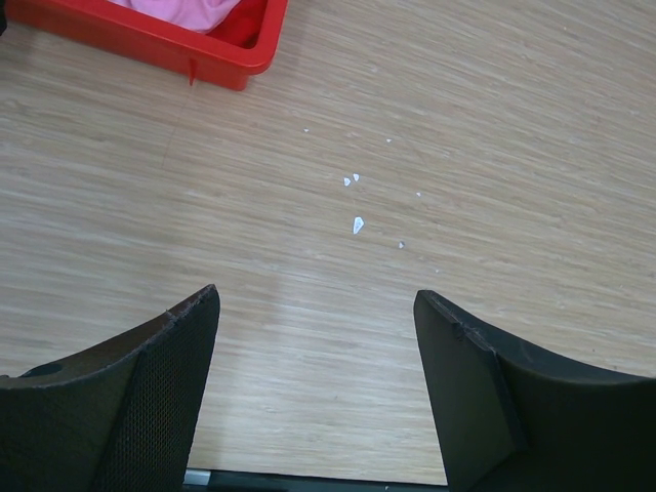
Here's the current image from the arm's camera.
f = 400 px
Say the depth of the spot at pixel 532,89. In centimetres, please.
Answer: 44.1 cm
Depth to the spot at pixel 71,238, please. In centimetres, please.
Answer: 30.9 cm
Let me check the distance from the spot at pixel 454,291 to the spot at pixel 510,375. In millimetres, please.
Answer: 330 mm
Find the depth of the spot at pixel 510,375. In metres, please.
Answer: 0.076 m
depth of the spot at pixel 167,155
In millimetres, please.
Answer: 333 mm
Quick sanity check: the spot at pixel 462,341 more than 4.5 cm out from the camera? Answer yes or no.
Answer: Yes
